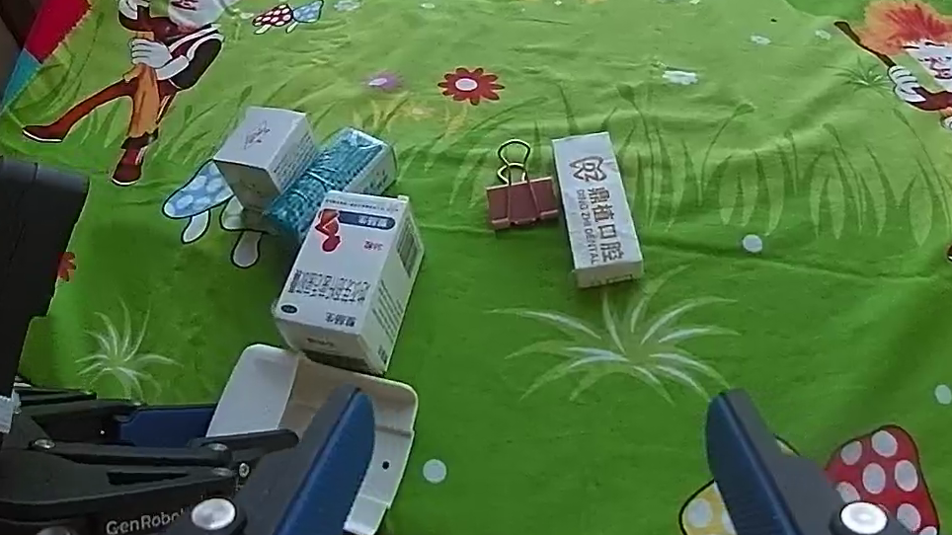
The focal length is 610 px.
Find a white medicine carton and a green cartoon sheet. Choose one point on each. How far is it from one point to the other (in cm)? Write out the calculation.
White medicine carton: pixel (348, 290), depth: about 23.5 cm
Green cartoon sheet: pixel (897, 120), depth: about 33.0 cm
Offset in the image plane: about 31.4 cm
Depth offset = 33.0 - 23.5 = 9.5 cm
Total distance = sqrt(offset in the image plane^2 + depth offset^2) = sqrt(31.4^2 + 9.5^2) = 32.8 cm
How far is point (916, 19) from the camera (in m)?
0.40
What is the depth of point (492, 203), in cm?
29.2
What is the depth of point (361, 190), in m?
0.29
